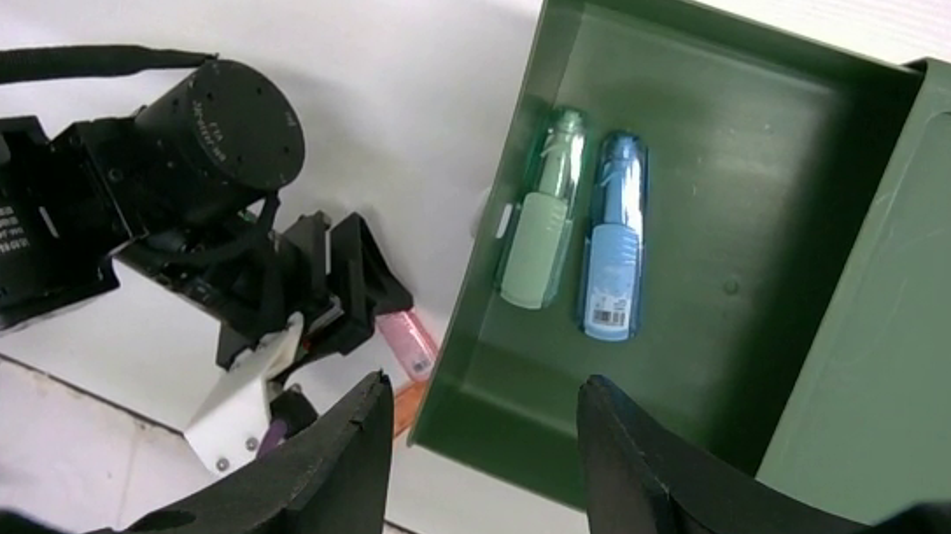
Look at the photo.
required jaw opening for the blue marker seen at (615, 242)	2.2 centimeters.
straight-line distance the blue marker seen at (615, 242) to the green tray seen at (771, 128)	7.6 centimeters.
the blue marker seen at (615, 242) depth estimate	28.3 centimeters.
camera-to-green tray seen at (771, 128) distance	27.3 centimeters.
